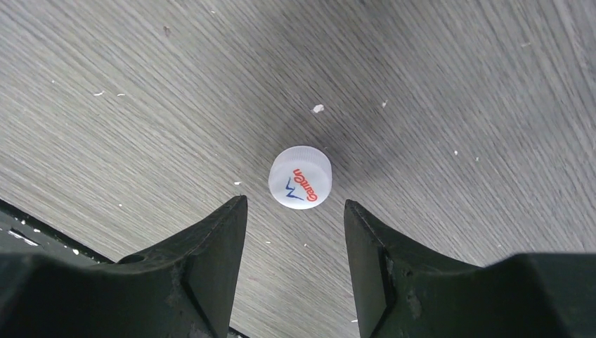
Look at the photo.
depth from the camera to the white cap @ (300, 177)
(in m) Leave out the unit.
0.139
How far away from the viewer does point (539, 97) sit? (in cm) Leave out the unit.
12.8
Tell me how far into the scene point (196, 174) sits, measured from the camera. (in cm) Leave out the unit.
16.5
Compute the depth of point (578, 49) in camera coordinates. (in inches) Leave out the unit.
4.6
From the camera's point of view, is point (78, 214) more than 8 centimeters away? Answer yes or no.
Yes
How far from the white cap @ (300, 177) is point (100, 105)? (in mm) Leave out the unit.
102
